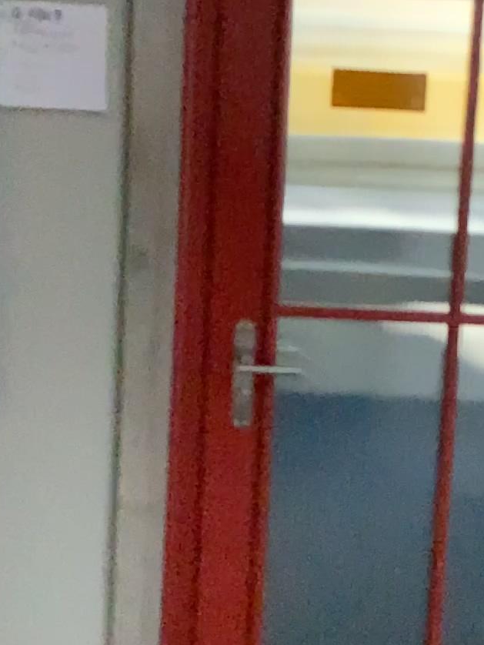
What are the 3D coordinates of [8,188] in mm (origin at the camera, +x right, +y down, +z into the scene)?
(-458, -263, 2416)

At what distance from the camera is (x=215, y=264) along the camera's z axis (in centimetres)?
250

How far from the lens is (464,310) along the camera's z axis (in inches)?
97.2

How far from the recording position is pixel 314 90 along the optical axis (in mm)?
2408

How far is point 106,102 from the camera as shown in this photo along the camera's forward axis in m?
2.35

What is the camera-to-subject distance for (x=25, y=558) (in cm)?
259

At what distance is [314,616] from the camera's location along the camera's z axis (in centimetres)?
266

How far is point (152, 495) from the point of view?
2.57 metres

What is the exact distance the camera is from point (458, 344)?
8.17 ft

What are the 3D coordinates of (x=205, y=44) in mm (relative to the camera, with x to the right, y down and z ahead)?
(-74, -550, 2393)

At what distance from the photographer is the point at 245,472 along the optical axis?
8.49ft
